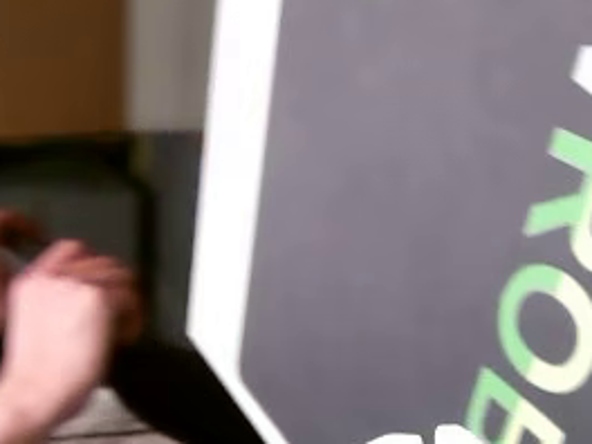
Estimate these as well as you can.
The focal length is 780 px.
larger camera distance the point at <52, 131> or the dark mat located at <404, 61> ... the point at <52, 131>
